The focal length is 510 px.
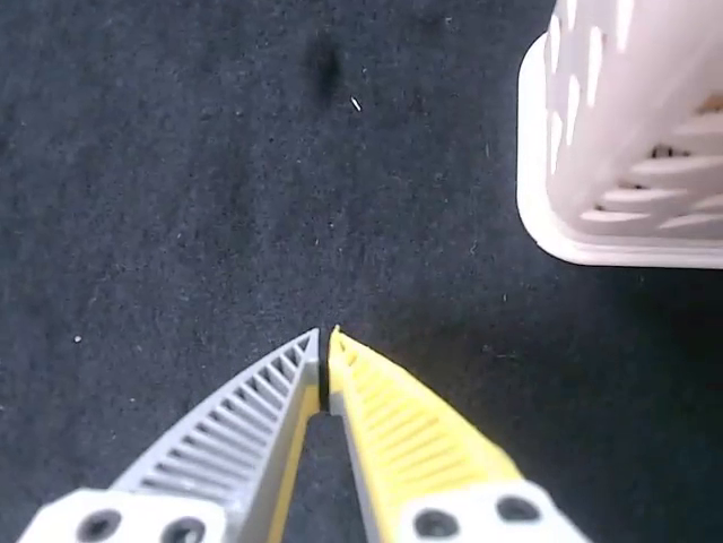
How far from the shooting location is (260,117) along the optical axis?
16.6cm

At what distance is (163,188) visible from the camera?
16.6 centimetres

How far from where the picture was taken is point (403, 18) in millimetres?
166

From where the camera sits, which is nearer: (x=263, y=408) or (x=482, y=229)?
(x=263, y=408)

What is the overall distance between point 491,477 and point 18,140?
0.186 m

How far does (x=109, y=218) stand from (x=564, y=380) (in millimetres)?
146

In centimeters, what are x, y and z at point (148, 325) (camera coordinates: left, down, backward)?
(6.1, 1.8, -15.8)

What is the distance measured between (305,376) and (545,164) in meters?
0.083

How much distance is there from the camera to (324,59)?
16.7 cm

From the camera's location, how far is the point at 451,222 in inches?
5.90

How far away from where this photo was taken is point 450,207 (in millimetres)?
151

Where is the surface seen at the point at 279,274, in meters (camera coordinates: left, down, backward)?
(0.021, 0.003, -0.155)

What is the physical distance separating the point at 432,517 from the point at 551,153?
9.2 centimetres

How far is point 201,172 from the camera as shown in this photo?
165mm

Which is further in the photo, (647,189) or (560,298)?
(560,298)

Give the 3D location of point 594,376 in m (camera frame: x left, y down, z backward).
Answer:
(-0.065, 0.029, -0.136)

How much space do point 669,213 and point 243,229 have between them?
11.3cm

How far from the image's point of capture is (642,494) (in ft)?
0.423

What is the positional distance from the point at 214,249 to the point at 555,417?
109 millimetres

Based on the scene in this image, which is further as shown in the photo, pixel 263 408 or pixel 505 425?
pixel 505 425

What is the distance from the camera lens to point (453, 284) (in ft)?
0.479
